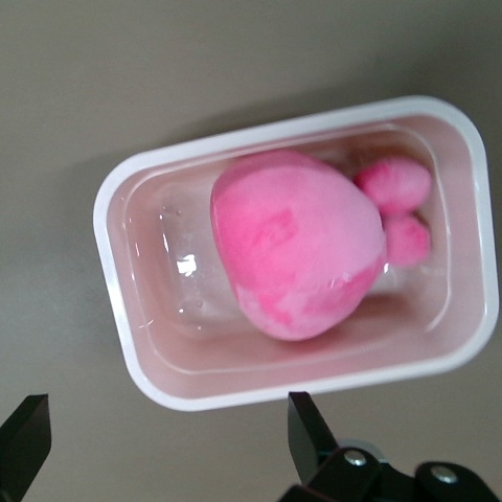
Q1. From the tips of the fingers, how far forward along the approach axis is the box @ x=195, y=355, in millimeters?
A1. 280 millimeters

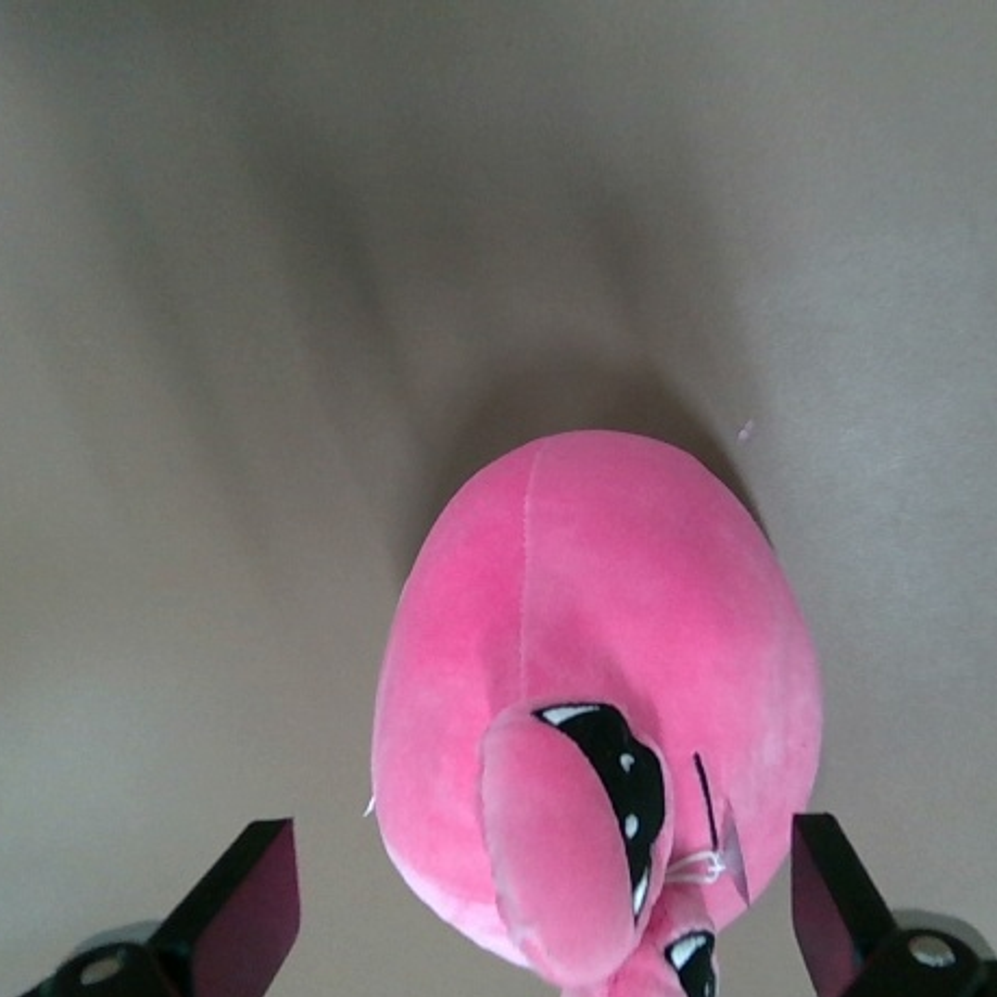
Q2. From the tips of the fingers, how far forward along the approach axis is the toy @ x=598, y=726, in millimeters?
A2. 38 millimeters

